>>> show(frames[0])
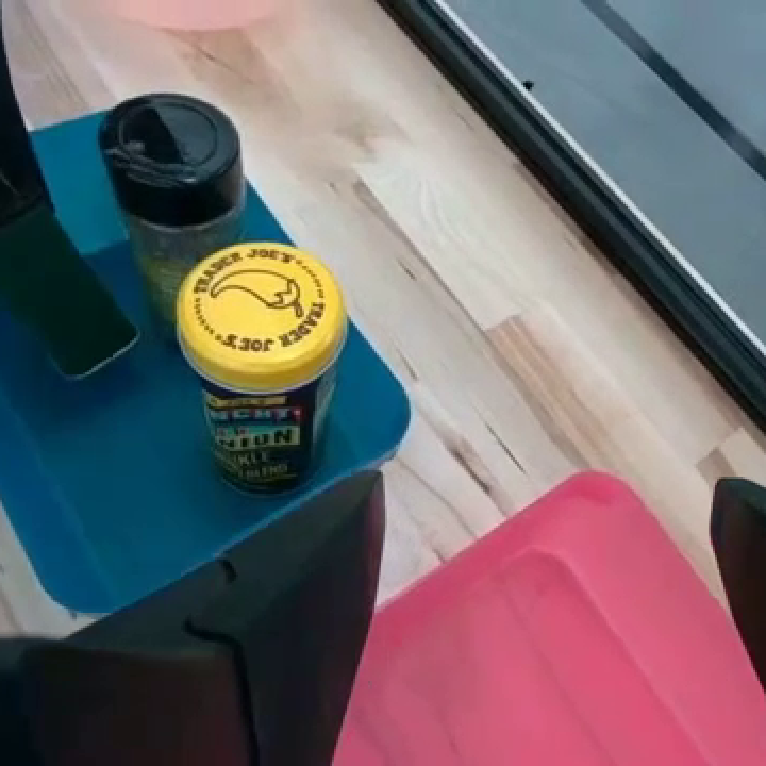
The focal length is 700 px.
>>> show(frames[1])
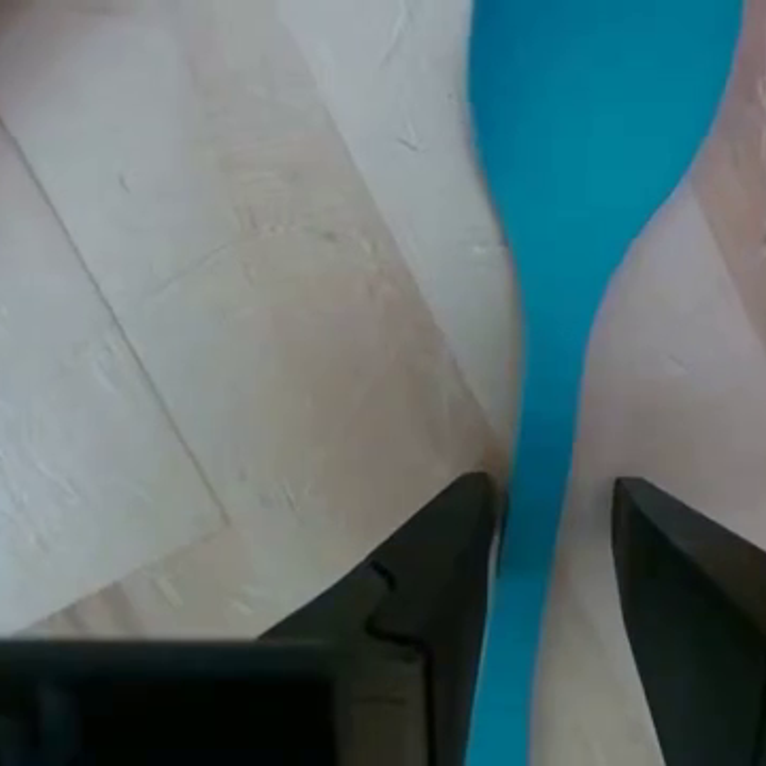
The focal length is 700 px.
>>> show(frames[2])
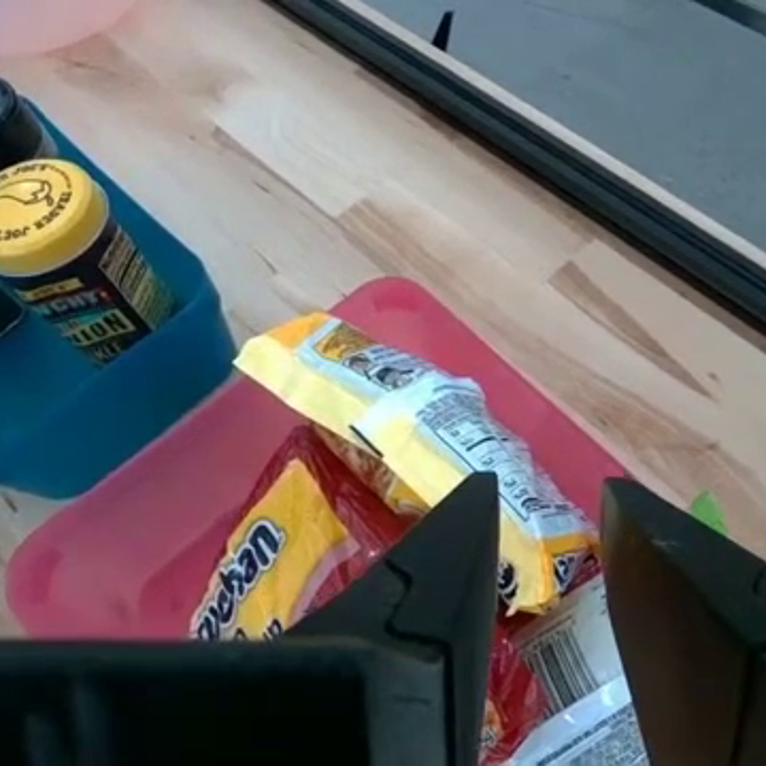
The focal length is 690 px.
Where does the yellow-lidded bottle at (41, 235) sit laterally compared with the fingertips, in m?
0.172 meters left

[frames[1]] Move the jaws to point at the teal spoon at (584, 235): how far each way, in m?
0.004 meters right; 0.040 meters up

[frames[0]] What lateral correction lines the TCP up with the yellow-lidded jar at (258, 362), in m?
0.077 meters left

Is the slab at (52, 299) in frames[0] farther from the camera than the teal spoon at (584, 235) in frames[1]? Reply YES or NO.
YES

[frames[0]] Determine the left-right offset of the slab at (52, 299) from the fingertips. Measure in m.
0.169 meters left

